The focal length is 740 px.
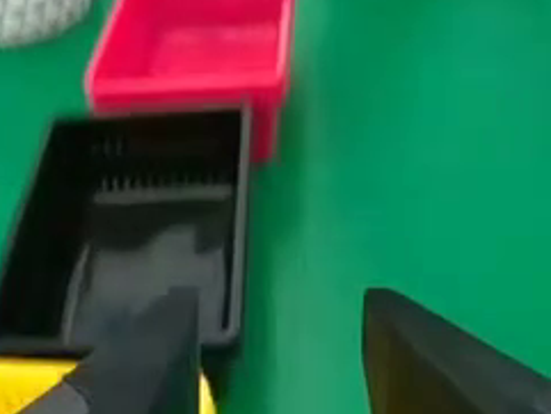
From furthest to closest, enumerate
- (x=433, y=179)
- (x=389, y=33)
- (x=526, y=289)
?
1. (x=389, y=33)
2. (x=433, y=179)
3. (x=526, y=289)

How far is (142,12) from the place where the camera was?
0.503 m

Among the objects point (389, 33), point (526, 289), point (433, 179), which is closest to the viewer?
point (526, 289)

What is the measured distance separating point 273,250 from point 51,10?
304mm

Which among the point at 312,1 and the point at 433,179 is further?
the point at 312,1

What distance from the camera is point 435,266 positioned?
394 millimetres

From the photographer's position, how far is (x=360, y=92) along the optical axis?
19.98 inches

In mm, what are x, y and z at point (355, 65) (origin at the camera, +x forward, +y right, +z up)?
(530, 55, 100)

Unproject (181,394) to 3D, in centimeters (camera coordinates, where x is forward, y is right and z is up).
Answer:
(8.6, -1.1, -2.2)

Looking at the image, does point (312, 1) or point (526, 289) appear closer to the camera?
point (526, 289)

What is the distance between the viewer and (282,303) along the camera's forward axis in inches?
15.16

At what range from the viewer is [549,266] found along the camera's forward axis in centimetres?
38.8

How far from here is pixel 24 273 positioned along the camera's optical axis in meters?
0.350

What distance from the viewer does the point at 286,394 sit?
0.346 metres

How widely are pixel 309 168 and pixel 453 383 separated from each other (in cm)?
38.3

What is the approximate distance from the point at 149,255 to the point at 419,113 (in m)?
0.200

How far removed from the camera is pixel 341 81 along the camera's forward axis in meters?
0.518

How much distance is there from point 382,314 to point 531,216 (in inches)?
13.42

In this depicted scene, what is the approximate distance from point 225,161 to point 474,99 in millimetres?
178

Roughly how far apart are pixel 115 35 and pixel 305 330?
22.1 cm

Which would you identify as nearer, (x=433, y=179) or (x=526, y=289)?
(x=526, y=289)

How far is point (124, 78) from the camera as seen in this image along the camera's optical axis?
46.1 centimetres

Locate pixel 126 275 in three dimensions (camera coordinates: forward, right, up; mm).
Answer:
(398, -81, -37)
